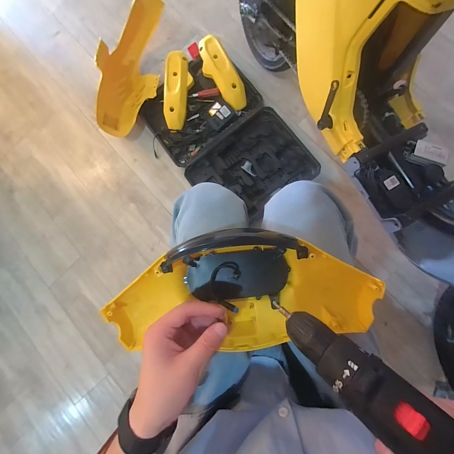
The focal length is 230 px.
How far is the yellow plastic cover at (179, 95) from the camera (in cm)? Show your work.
Edges: (179, 50), (176, 130)
True span ~ 31.5 cm
Span in the image = sqrt((179 - 176)**2 + (130 - 50)**2) = 80 px
Depth = focal length * true span / span in the image = 230 * 31.5 / 80 = 90.6 cm
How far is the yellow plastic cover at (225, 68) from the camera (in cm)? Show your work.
Edges: (200, 40), (243, 109)
True span ~ 30.8 cm
Span in the image = sqrt((243 - 200)**2 + (109 - 40)**2) = 81 px
Depth = focal length * true span / span in the image = 230 * 30.8 / 81 = 87.5 cm
